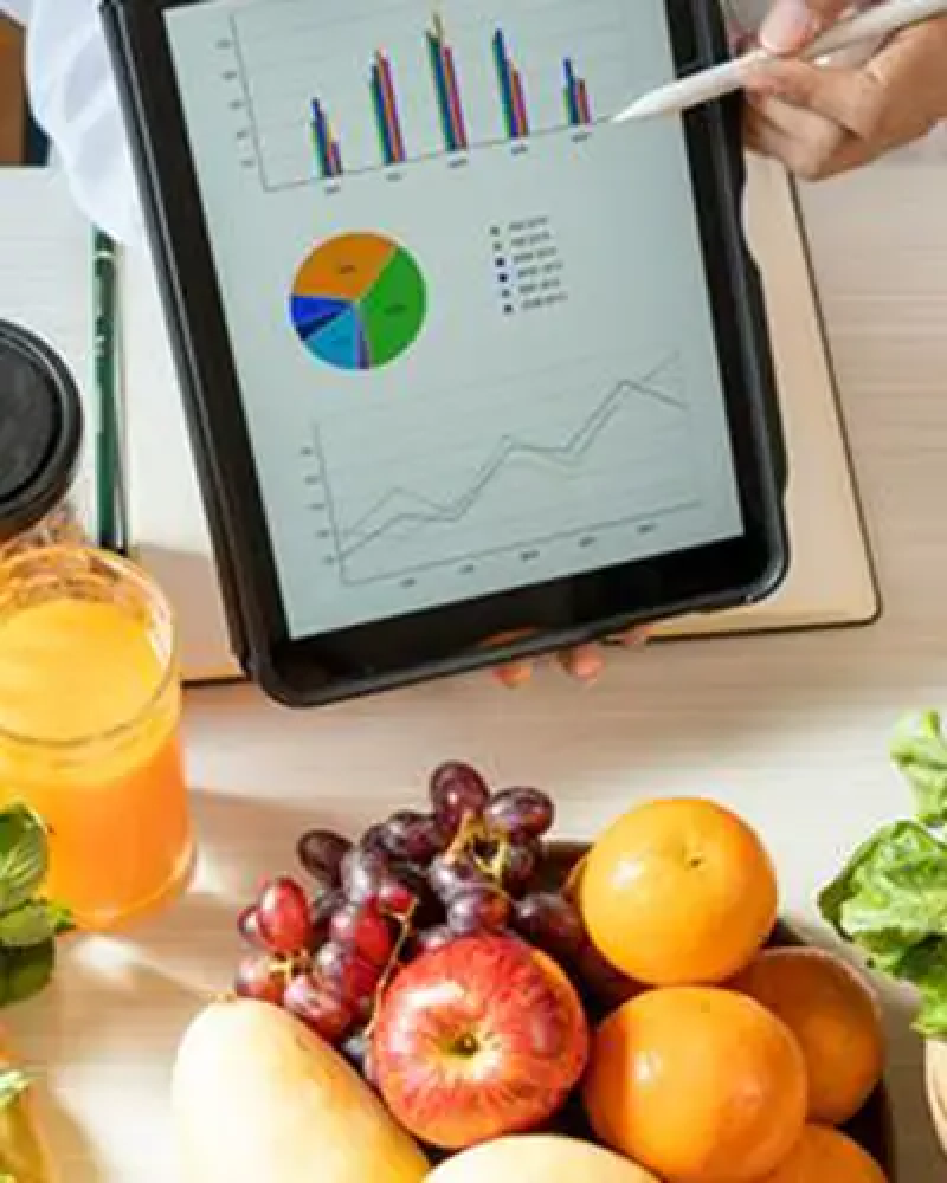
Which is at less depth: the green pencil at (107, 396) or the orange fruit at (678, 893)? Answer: the orange fruit
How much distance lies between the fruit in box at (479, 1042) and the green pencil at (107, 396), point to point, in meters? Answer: 0.41 meters
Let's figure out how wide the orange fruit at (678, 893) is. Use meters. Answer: 0.07 meters
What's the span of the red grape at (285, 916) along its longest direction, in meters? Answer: 0.03 meters
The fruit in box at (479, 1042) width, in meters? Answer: 0.07 meters
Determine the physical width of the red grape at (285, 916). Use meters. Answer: 0.02 meters
